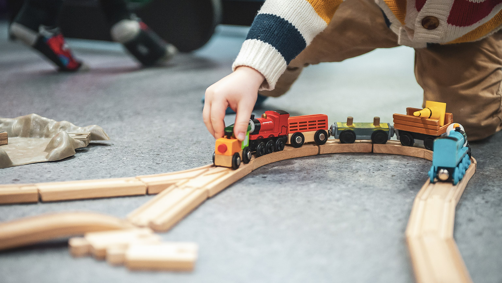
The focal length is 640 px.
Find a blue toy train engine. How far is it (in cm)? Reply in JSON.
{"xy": [451, 156], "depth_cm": 57.8}
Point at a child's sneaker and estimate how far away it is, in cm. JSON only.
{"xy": [48, 45], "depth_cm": 119.5}
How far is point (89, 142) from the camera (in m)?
0.72
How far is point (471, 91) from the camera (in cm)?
78.3
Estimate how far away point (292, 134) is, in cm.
70.0
